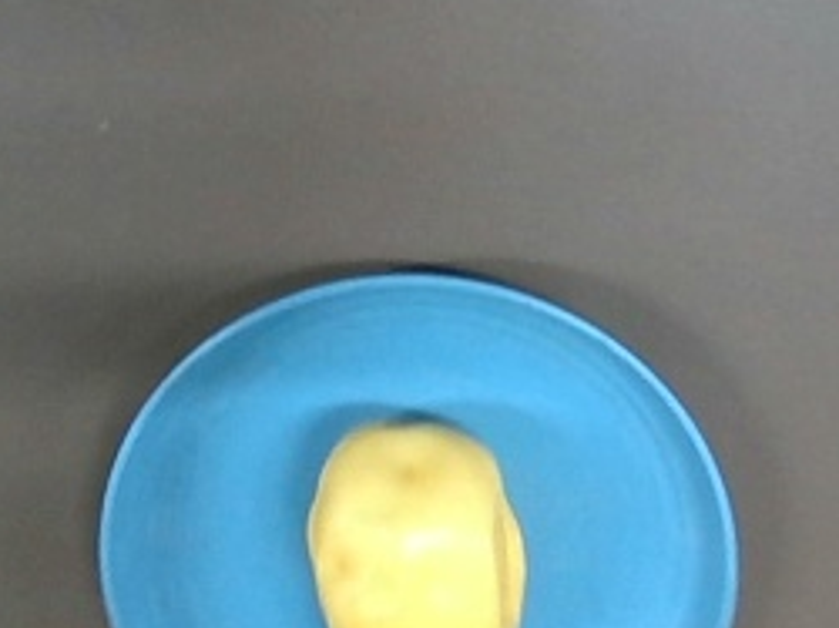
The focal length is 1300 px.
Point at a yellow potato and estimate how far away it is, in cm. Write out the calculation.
Pixel: (414, 569)
Endpoints: (315, 589), (523, 550)
Size in pixels = sqrt((523 - 315)^2 + (589 - 550)^2) = 212 px
Actual size: about 6.4 cm
Depth = focal length * actual size / size in pixels = 1300 * 6.4 / 212 = 39.2 cm
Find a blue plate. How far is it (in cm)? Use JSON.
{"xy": [213, 612], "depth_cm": 43.8}
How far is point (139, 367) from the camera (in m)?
0.422
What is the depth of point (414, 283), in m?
0.400
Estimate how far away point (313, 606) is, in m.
0.438
